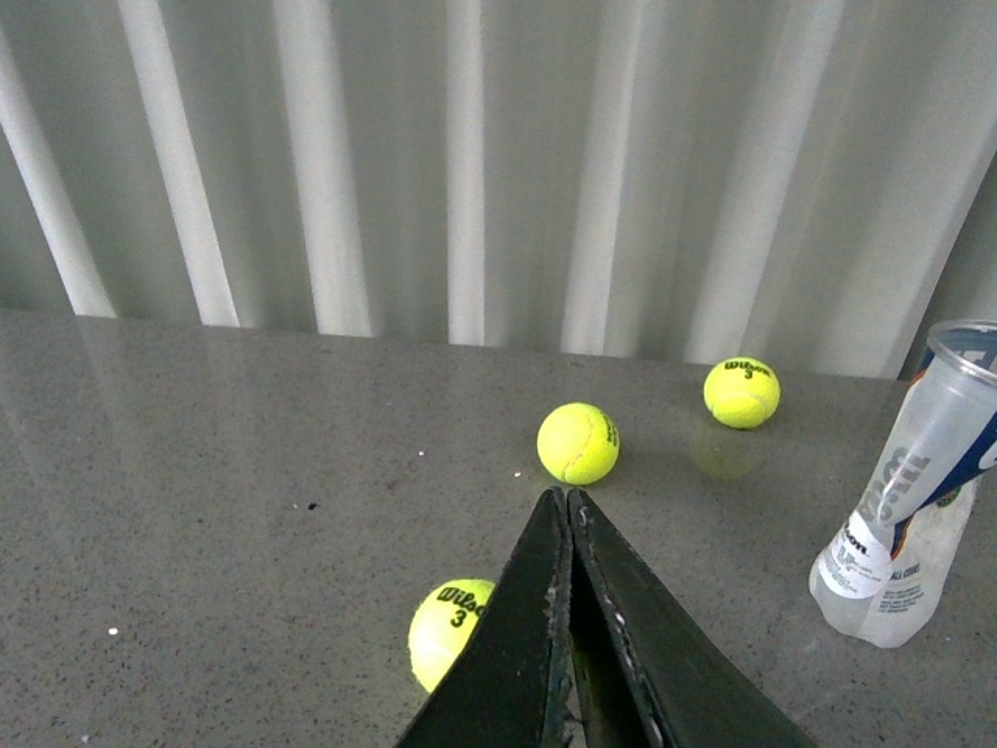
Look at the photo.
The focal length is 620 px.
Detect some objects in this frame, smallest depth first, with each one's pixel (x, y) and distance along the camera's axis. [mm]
1. yellow tennis ball: [443, 625]; 333 mm
2. clear plastic tennis ball can: [880, 577]; 365 mm
3. yellow tennis ball: [578, 443]; 491 mm
4. yellow tennis ball: [740, 391]; 579 mm

